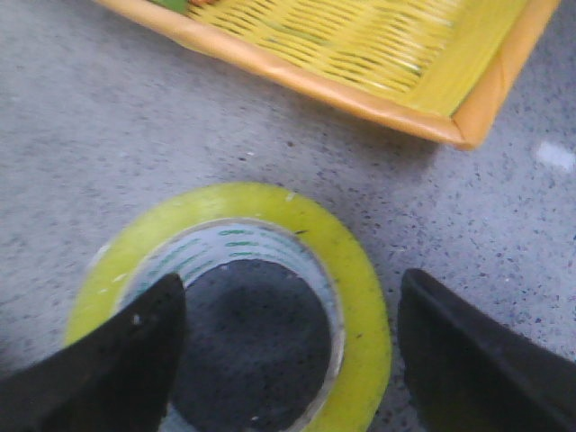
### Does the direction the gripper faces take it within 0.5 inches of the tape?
No

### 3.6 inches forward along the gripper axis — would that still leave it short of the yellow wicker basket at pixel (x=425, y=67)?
Yes

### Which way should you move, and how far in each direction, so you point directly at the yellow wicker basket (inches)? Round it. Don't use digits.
Right by three inches; up by two inches

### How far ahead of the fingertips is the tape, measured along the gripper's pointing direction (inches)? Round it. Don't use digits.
Two inches

